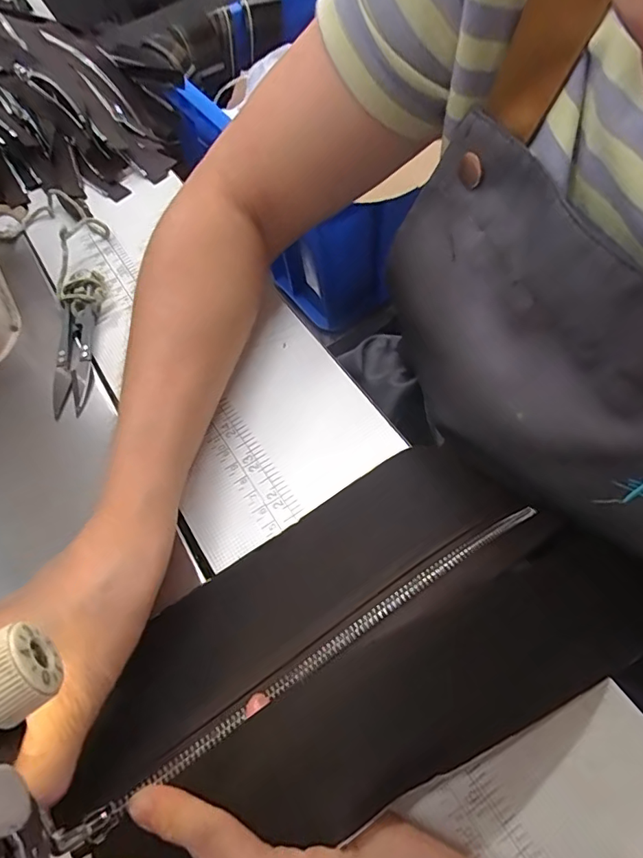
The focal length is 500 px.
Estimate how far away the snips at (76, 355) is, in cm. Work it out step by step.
Endpoints: (86, 271), (76, 417)
Physical span ≈ 9.0 cm
Span in pixels = √((86 − 76)² + (417 − 271)²) = 146 px
Distance = focal length × physical span / span in pixels = 500 × 9.0 / 146 = 30.8 cm
